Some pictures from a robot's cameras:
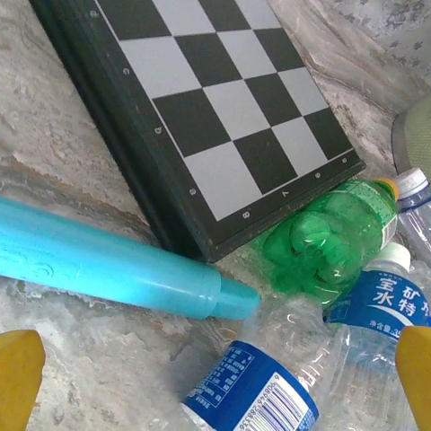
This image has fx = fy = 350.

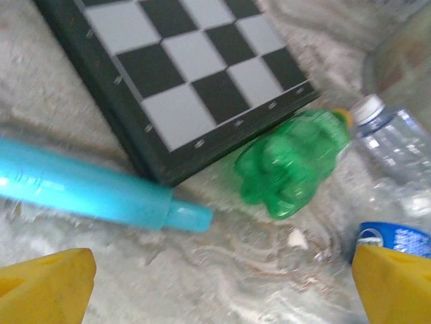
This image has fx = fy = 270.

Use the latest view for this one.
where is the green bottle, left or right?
Right
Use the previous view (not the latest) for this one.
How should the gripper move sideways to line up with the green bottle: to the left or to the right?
Right
